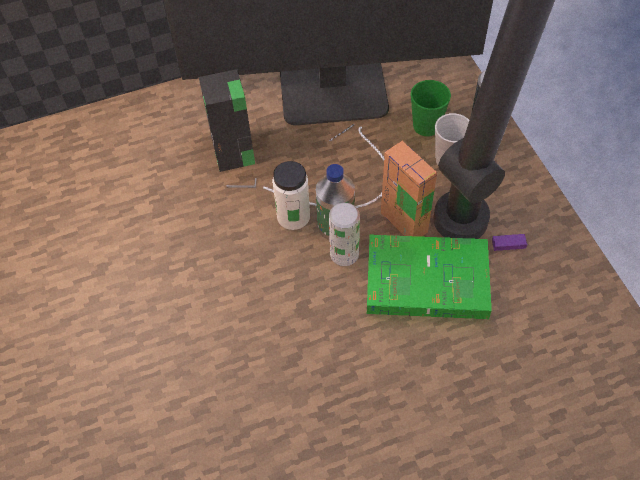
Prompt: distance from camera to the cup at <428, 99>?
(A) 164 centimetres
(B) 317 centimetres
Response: A

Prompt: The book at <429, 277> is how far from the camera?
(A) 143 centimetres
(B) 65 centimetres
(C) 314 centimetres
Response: A

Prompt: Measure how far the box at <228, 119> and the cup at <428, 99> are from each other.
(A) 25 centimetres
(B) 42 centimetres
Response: B

